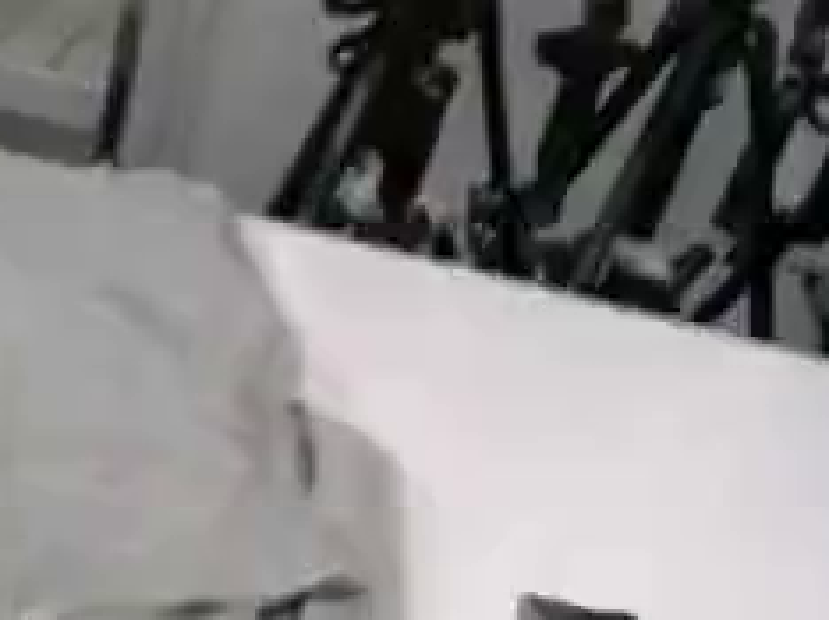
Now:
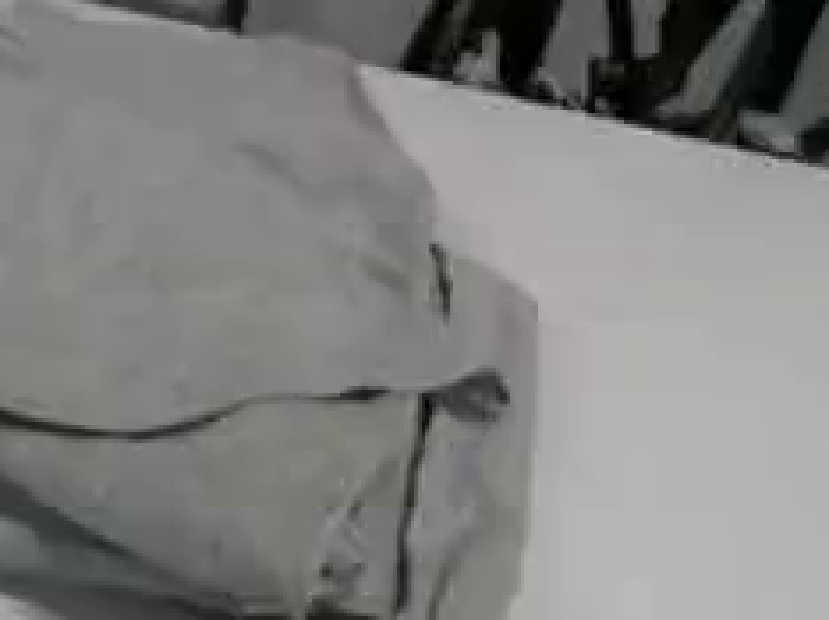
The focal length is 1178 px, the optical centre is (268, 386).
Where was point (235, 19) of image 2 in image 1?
[111, 138]
